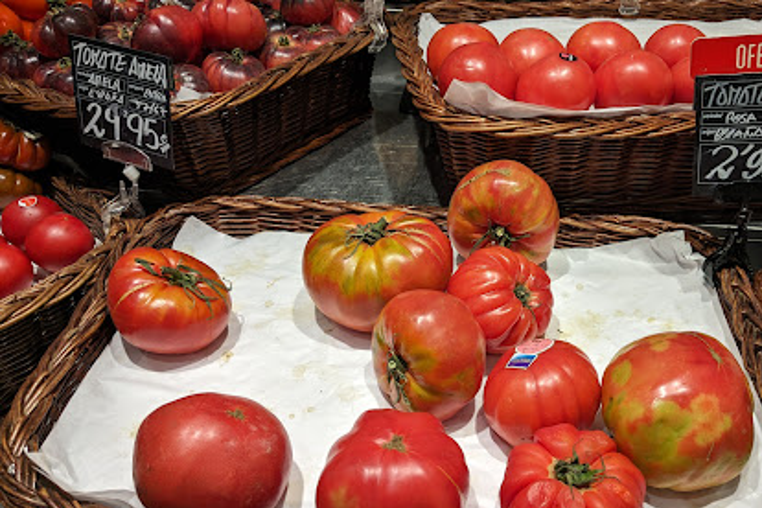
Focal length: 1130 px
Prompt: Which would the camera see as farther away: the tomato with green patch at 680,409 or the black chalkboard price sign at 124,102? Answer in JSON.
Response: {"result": "black chalkboard price sign"}

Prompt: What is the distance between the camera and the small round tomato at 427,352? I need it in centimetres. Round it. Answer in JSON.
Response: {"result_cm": 75}

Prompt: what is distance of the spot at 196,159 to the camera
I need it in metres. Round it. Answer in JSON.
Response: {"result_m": 0.99}

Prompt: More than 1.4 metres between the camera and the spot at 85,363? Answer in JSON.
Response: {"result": false}

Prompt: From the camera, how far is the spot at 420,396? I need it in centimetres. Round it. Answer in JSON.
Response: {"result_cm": 76}

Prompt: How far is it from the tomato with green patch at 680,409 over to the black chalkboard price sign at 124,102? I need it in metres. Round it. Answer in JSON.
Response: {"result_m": 0.51}

